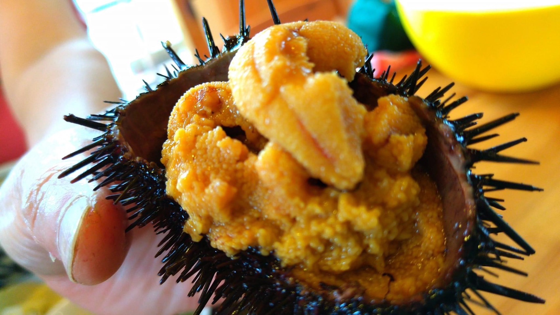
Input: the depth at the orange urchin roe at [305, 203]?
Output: approximately 2.7 inches
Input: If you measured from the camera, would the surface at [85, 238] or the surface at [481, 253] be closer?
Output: the surface at [481, 253]
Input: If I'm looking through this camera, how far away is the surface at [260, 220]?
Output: approximately 2.9 inches
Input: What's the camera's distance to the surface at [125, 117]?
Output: approximately 3.4 inches
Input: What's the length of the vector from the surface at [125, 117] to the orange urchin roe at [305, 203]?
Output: approximately 1.7 inches
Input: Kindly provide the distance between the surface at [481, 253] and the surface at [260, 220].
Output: approximately 1.4 inches
